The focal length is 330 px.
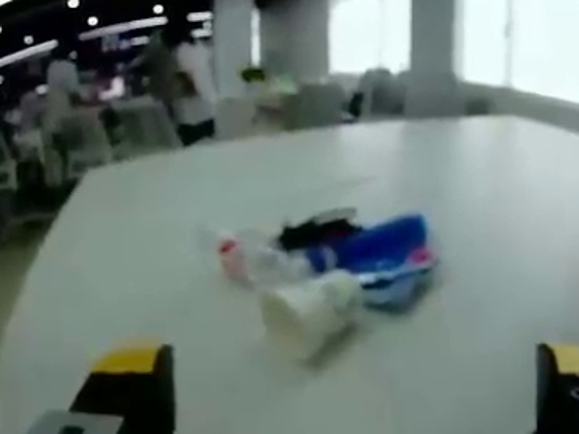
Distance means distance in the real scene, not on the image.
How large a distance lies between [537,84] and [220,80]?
4.729 metres

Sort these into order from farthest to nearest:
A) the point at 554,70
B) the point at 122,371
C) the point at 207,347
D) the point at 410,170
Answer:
the point at 554,70 > the point at 410,170 > the point at 207,347 > the point at 122,371

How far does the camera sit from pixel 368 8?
11.299ft

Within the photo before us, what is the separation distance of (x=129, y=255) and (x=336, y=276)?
1.137 ft

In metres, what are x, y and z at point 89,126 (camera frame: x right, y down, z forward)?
(-1.666, -0.700, 2.276)

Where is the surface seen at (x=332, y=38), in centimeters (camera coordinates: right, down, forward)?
(52.9, -259.1, 428.9)

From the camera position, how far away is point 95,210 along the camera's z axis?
0.668m

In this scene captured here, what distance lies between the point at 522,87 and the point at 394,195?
2.303 m

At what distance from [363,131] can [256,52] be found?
5780 millimetres

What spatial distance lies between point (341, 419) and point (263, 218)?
39.2 centimetres

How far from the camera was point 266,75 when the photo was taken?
3507 mm

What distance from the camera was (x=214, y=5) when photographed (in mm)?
4748

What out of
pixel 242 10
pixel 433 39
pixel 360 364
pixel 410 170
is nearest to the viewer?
pixel 360 364

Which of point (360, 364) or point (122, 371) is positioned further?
point (360, 364)

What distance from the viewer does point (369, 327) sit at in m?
0.323

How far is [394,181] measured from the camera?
70.8cm

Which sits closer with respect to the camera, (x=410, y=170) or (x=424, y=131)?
(x=410, y=170)

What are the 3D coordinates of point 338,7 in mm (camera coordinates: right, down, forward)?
(564, -2947, 3955)

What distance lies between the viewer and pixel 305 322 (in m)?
0.271

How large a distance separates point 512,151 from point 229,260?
1009mm

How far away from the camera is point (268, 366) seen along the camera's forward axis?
0.290 m

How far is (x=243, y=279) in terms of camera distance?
0.416 metres

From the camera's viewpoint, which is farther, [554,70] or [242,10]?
[242,10]
